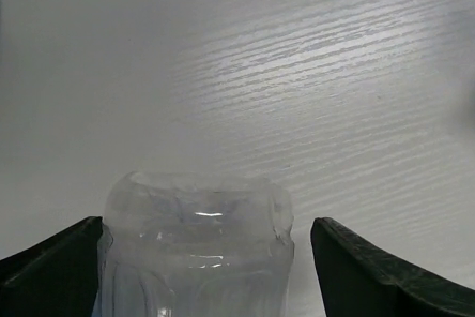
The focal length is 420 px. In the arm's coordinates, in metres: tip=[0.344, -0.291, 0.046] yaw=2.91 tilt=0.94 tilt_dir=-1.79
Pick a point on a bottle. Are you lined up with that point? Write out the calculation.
Bottle: at (197, 259)
Spot straight below the gripper: (209, 221)
Offset right in the image ≈ -0.005 m
Offset up in the image ≈ -0.015 m
Image right, in the arm's axes = (cos(yaw), sin(yaw)) = (cos(2.91), sin(2.91)) = (-0.973, 0.230)
Image up, in the arm's axes = (-sin(yaw), cos(yaw)) = (-0.230, -0.973)
Move = offset right × image right + offset up × image up = -0.005 × (-0.973, 0.230) + (-0.015) × (-0.230, -0.973) = (0.008, 0.013) m
Target = tip + move = (0.344, -0.291) + (0.008, 0.013) = (0.352, -0.278) m
Length of the move = √(0.008² + 0.013²) = 0.015 m
Lined up (within 0.02 m)? 0.015 < 0.02, so yes
